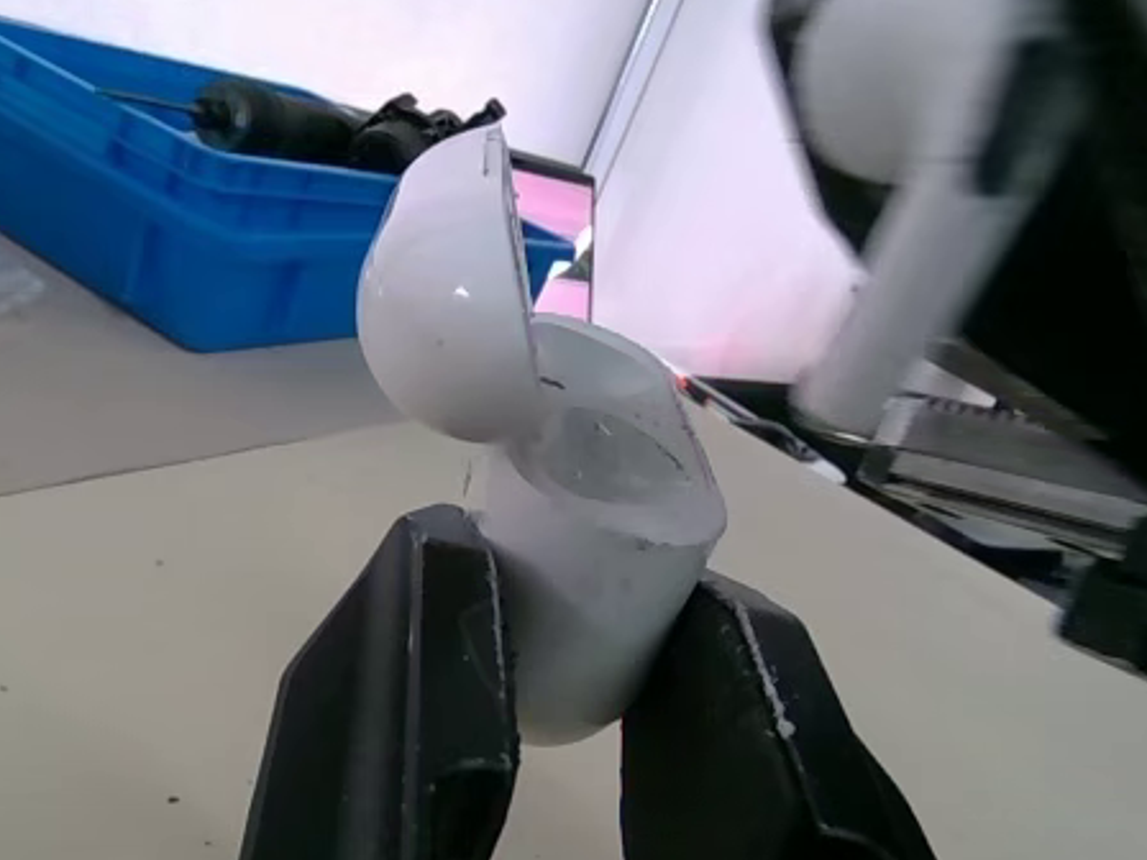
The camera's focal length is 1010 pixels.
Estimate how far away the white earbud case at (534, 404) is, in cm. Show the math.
Physical size ≈ 4.5 cm
Edges: (430, 152), (645, 670)
Size in the image = √((645 − 430)² + (670 − 152)²) = 561 px
Distance = focal length × physical size ÷ size in the image = 1010 × 4.5 ÷ 561 = 8.1 cm
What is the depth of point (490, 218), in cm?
7.4
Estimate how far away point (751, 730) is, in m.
0.068
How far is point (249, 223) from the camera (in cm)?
41.8
